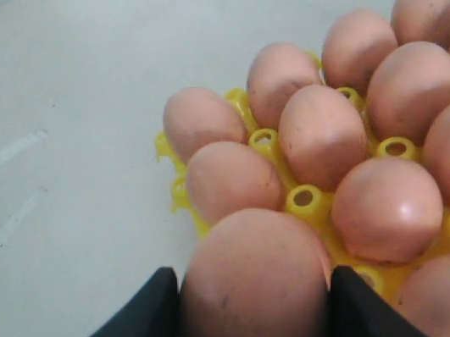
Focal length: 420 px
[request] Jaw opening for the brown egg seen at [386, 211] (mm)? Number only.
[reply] 41
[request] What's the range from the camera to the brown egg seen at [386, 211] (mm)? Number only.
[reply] 151
